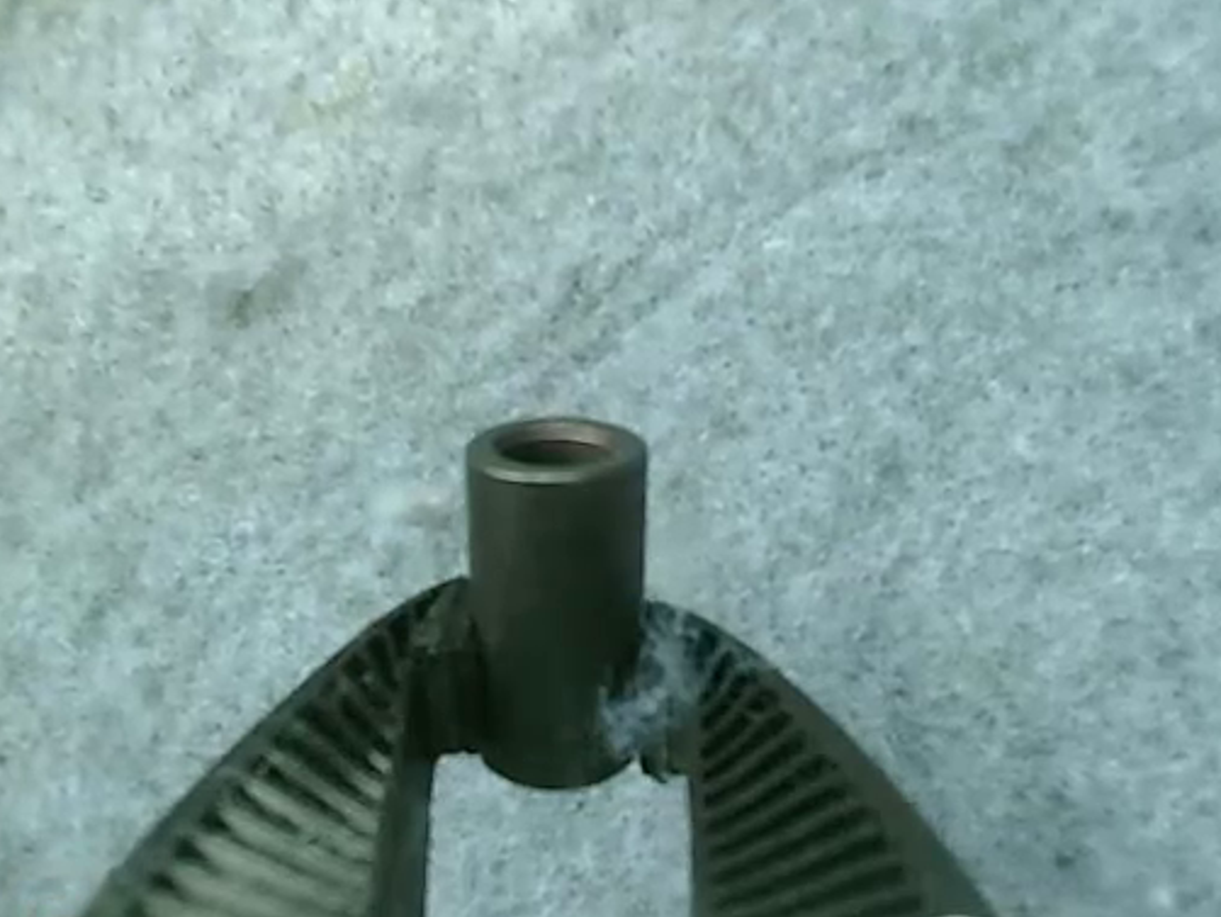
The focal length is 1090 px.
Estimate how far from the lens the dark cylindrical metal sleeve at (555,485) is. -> 4.0 inches or so.
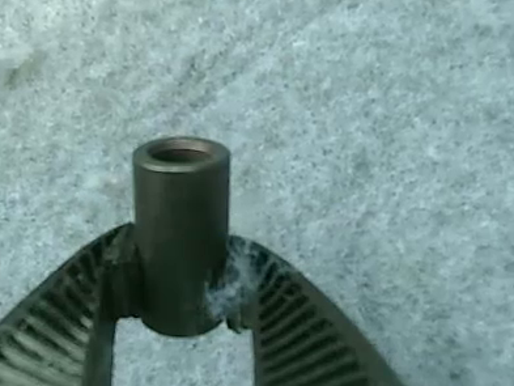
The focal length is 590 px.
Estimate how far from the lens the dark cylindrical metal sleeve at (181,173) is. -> 4.0 inches or so.
